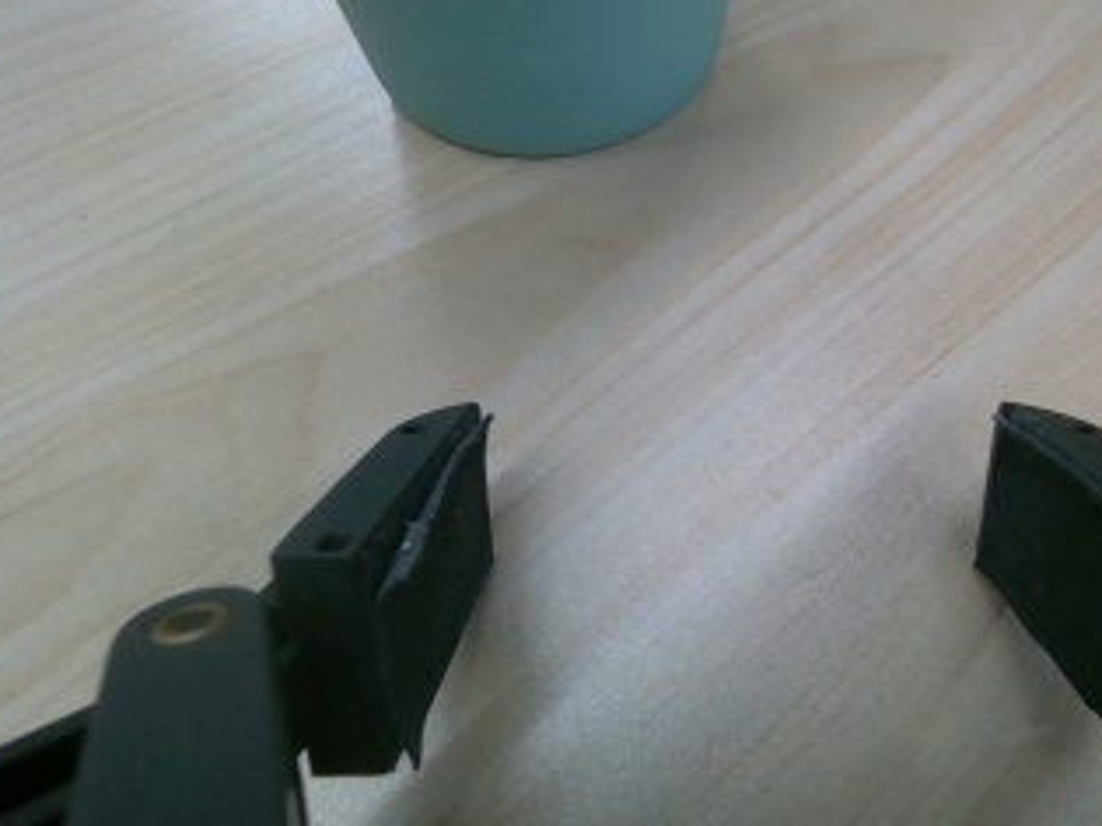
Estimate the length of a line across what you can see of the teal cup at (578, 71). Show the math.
True size ≈ 6.1 cm
Edge pixels: (376, 71), (708, 71)
Size in pixels = 708 - 376 = 332 px
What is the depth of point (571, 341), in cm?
12.2
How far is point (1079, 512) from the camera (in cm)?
7.3
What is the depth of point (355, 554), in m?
0.061
